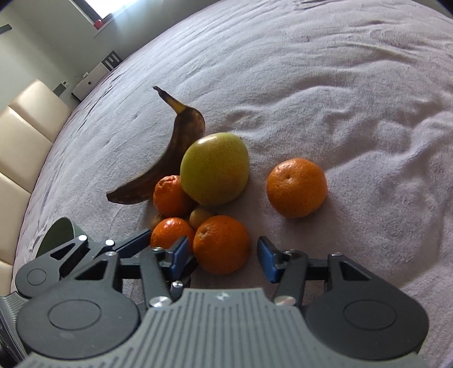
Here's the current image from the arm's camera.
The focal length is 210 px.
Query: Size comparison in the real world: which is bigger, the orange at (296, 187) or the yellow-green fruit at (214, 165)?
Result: The yellow-green fruit
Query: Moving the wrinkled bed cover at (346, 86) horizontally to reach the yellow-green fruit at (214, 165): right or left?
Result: Left
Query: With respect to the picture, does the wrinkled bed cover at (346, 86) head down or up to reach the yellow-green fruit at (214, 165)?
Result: Down
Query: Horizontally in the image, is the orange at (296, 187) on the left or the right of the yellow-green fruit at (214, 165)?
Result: Right
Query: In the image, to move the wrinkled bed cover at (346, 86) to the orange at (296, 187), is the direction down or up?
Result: Down
